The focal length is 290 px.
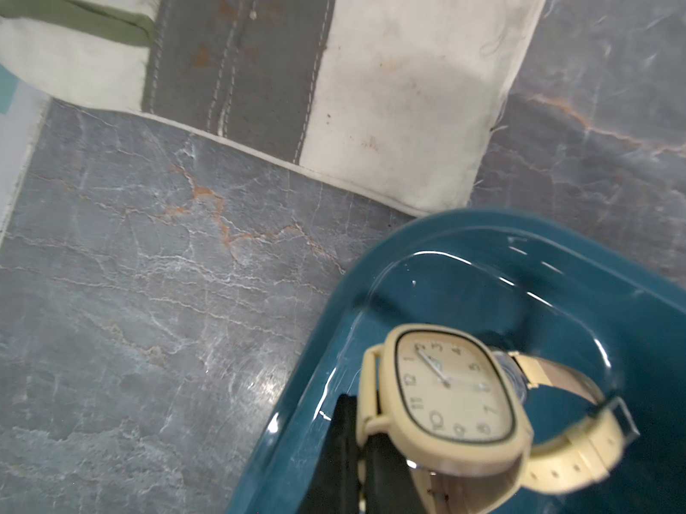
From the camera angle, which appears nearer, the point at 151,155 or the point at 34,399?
the point at 151,155

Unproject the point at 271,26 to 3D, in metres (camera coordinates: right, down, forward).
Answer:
(-0.032, -0.099, 0.131)

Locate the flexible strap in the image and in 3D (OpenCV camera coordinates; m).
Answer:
[568, 463], at (0.076, 0.065, 0.094)

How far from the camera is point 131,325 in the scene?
0.523 ft

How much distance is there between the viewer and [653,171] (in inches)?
5.16

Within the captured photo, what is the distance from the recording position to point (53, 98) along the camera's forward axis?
14.8 centimetres

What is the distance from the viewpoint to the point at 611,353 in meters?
0.14

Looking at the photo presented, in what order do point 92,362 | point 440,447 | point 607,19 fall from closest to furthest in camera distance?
point 440,447
point 607,19
point 92,362

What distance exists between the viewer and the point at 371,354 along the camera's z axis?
99 millimetres

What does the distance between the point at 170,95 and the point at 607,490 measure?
0.879ft

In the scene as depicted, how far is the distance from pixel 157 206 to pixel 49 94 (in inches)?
2.78

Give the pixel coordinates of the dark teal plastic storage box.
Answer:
(677,348)

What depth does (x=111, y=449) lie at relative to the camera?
168 millimetres

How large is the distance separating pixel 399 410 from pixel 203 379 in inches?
4.92

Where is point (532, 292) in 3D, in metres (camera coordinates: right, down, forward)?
(0.094, 0.016, 0.137)

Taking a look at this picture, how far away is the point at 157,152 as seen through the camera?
14.8 cm

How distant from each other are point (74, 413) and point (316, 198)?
0.17m

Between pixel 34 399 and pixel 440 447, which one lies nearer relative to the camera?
pixel 440 447

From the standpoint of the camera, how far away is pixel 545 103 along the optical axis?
0.13 metres
